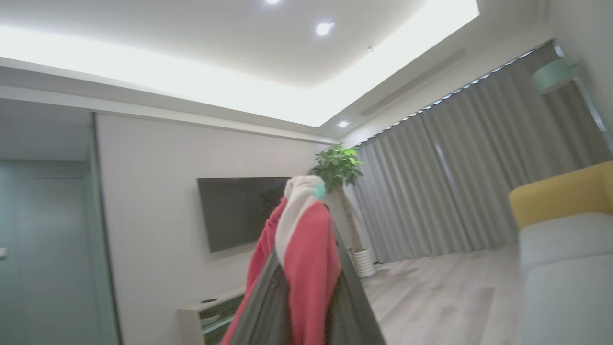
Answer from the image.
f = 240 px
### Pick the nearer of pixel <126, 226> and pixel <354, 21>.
pixel <126, 226>

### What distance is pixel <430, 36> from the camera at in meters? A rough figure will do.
2.4

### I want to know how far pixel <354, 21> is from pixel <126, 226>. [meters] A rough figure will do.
2.6

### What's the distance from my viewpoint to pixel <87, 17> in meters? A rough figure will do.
1.5

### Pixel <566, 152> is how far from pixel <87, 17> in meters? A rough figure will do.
4.4

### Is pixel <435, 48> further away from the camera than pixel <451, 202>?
No.

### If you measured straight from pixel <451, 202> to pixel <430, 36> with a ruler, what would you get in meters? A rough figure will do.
2.0

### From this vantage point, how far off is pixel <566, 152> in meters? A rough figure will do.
2.4

